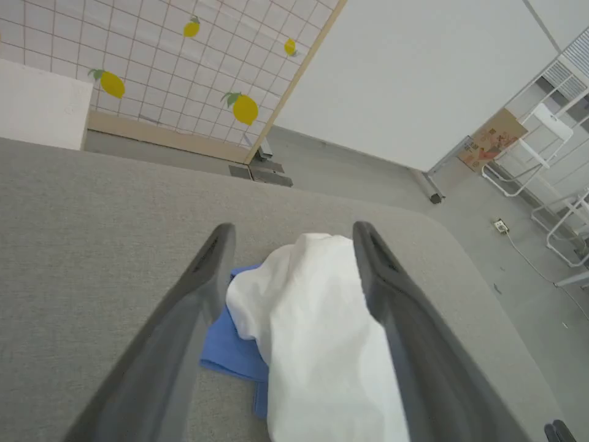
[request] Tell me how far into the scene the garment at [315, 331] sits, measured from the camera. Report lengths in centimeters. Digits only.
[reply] 26.6
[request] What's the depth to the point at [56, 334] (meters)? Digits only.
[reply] 0.199
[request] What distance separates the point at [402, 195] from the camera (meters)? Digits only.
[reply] 1.634
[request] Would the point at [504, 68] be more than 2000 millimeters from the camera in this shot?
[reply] No
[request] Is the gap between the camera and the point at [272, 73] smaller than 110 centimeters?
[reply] Yes
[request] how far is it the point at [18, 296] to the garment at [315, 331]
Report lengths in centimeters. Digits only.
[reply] 22.5
